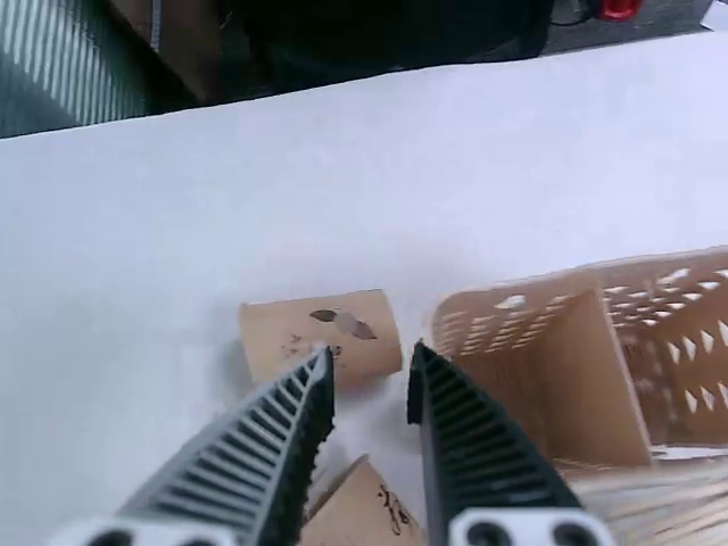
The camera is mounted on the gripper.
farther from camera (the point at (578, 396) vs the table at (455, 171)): the table at (455, 171)
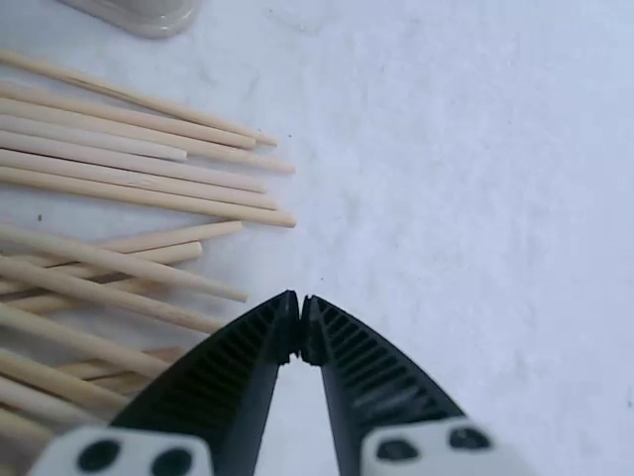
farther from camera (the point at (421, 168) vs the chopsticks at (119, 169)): the point at (421, 168)
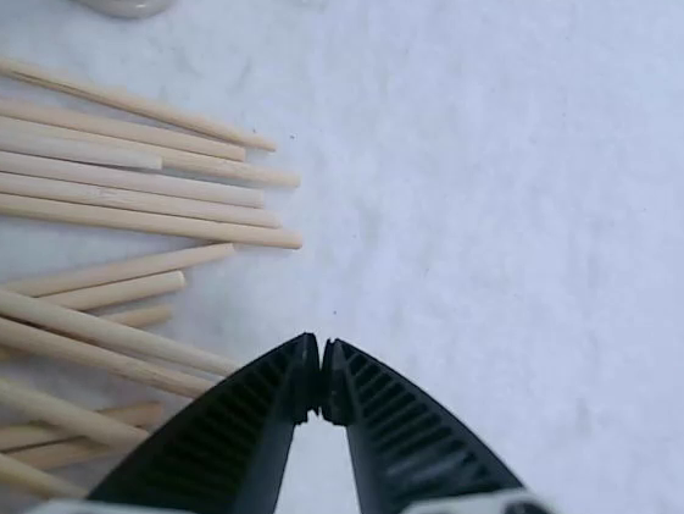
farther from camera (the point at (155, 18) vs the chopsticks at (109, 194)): the point at (155, 18)
